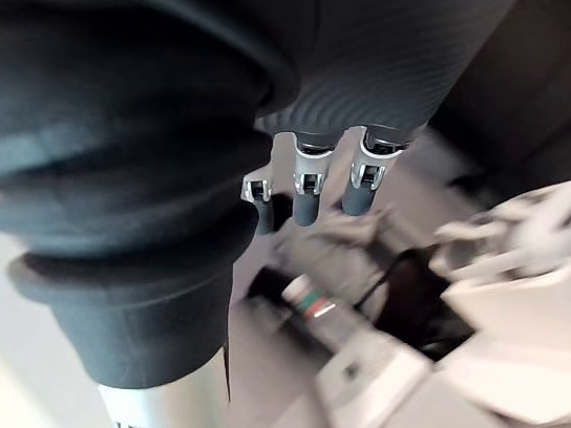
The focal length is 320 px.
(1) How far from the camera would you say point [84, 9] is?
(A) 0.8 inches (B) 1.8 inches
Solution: B
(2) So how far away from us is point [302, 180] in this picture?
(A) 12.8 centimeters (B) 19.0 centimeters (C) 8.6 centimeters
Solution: B
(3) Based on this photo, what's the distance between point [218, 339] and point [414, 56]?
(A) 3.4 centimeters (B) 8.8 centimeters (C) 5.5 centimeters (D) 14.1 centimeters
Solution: B
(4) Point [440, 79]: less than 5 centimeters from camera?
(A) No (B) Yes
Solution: A
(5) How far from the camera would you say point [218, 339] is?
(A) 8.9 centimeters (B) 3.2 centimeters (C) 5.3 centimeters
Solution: A
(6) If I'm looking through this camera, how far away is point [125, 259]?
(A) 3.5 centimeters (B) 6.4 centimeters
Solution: B
